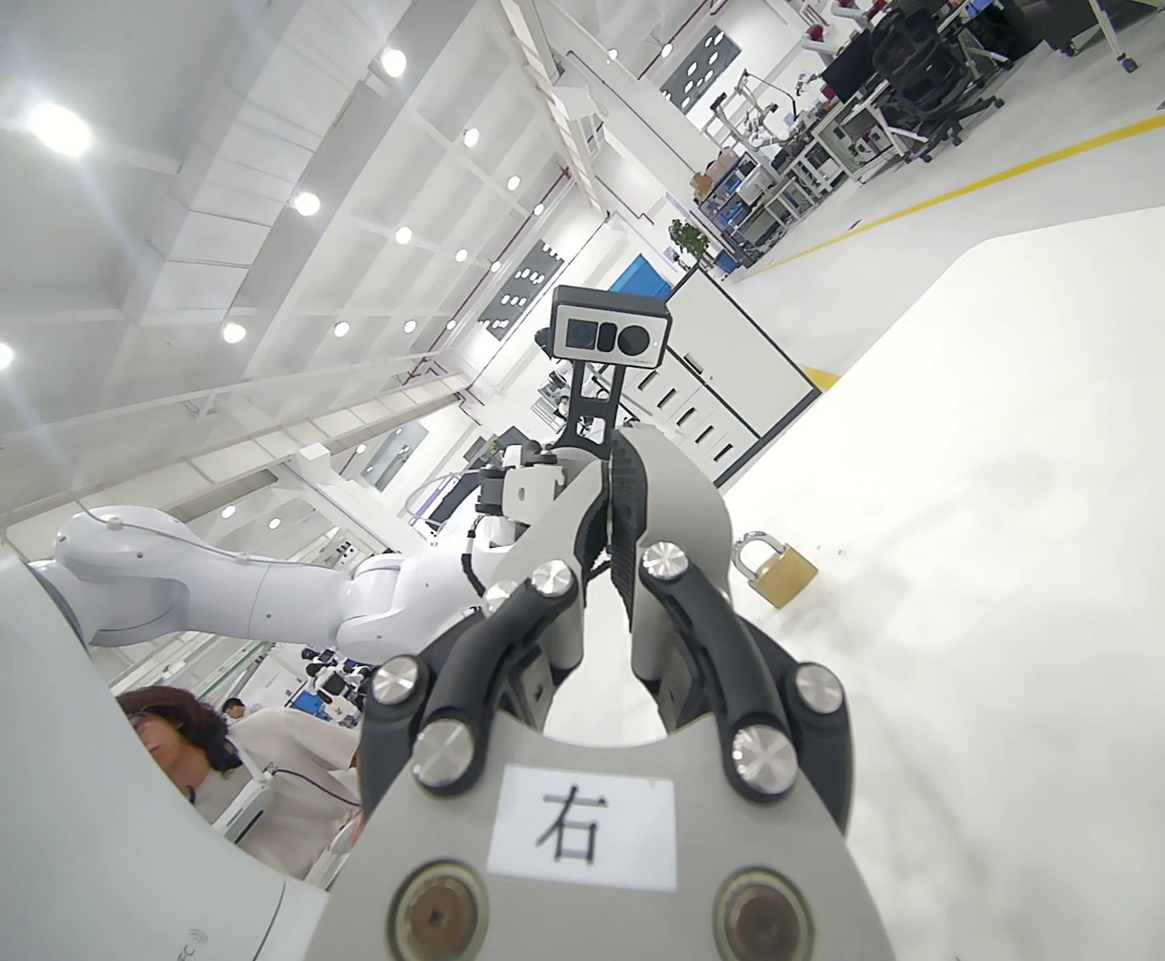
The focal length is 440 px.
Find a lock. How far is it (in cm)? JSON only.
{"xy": [779, 572], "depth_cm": 32.9}
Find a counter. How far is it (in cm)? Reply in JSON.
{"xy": [1003, 591], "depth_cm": 20.8}
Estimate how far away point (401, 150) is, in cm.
378.4
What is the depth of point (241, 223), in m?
3.001
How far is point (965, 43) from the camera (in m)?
2.824
